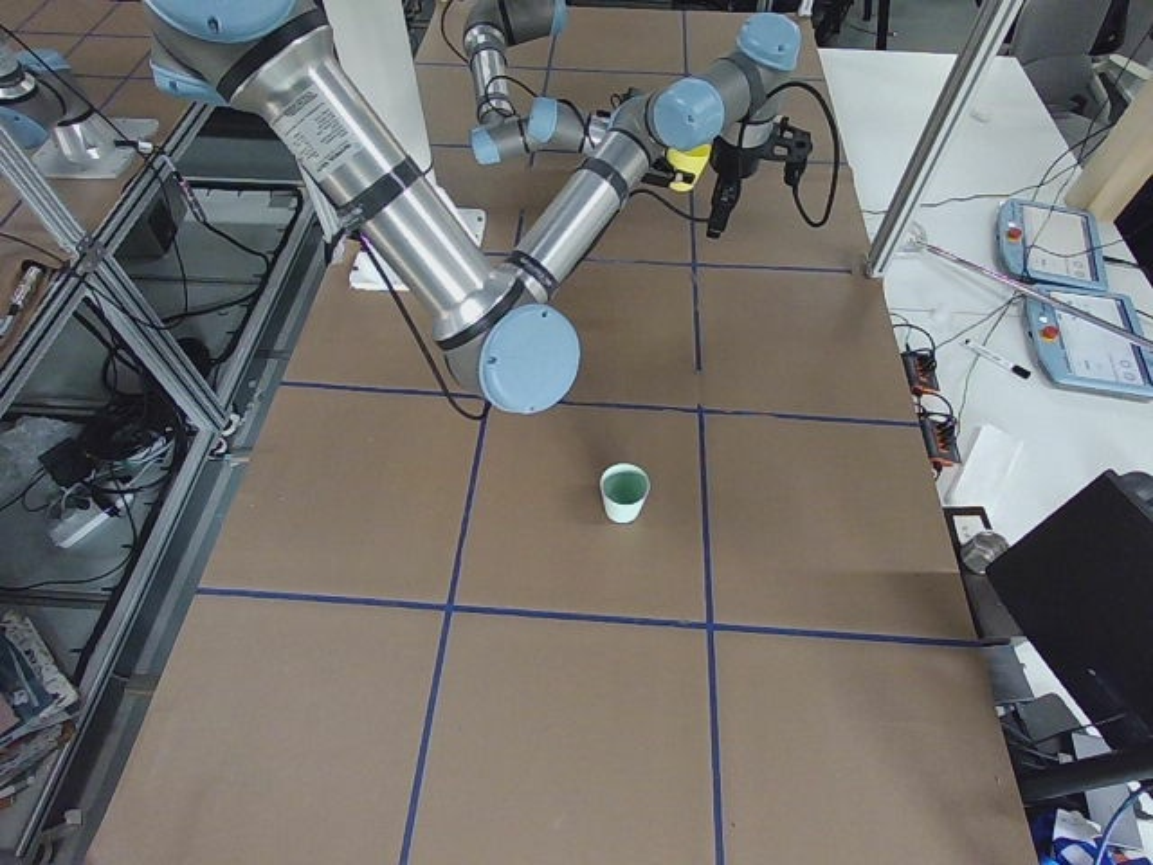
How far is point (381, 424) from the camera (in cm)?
122.0
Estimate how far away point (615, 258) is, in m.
1.476
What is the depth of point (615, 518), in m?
1.088
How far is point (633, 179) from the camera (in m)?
0.898
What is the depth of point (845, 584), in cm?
104.4
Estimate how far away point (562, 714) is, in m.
0.935
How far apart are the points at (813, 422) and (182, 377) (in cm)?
172.7
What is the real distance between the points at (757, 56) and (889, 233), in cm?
68.7
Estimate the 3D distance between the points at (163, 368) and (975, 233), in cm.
219.1
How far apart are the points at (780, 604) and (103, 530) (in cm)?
185.2
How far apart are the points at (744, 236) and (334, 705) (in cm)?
124.4
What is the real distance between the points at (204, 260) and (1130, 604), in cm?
283.4
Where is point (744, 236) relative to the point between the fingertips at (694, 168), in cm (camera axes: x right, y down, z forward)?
15.6, 6.9, 22.9
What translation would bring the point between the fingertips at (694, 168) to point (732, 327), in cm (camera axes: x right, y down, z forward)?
8.9, 29.9, 6.7
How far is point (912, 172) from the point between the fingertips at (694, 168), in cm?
40.0
